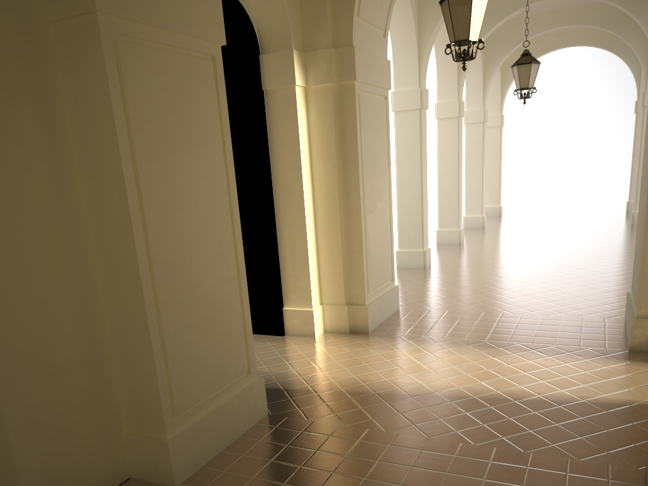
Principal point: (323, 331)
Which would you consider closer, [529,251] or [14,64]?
[14,64]

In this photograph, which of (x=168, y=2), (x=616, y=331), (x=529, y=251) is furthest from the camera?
(x=529, y=251)

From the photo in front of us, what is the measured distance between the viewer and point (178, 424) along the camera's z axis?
15.4 feet

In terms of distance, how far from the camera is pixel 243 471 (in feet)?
15.8

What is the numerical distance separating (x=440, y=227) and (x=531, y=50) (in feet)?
31.8

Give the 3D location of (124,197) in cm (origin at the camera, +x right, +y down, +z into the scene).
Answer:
(-145, -97, 403)

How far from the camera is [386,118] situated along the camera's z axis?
878cm

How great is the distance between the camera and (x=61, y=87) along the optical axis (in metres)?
3.98

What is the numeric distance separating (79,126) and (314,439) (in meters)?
3.29

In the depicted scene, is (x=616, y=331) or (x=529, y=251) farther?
(x=529, y=251)

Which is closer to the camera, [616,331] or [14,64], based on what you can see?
[14,64]

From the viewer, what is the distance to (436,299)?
1026 cm

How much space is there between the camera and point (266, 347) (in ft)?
26.8

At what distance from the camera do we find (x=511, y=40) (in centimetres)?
1781

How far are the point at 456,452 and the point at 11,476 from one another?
351 cm

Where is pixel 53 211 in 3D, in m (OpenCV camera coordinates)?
(-1.95, -0.86, 3.99)

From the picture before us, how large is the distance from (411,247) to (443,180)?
4064 millimetres

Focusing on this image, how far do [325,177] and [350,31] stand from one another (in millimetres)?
1908

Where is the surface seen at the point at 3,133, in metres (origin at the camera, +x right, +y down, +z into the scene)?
(-2.09, -1.29, 3.62)

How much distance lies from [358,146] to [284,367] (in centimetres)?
328

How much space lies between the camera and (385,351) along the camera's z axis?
25.0 feet

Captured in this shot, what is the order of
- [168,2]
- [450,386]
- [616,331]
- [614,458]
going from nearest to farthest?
[168,2], [614,458], [450,386], [616,331]

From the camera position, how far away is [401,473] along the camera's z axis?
4613mm
